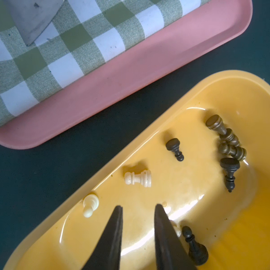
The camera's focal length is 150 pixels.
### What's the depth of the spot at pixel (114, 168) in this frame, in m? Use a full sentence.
From the viewpoint of this photo, the spot at pixel (114, 168) is 0.100 metres away.

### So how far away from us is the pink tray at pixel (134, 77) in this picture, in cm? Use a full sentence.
The range from the camera to the pink tray at pixel (134, 77) is 15.6 centimetres.

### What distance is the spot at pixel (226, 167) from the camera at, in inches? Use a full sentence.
The distance from the camera to the spot at pixel (226, 167) is 6.6 inches.

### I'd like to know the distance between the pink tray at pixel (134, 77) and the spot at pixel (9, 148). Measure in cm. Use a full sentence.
The straight-line distance between the pink tray at pixel (134, 77) and the spot at pixel (9, 148) is 14.0 centimetres.

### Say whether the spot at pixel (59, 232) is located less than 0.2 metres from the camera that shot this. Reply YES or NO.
YES.

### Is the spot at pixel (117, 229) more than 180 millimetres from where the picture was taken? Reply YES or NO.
NO.

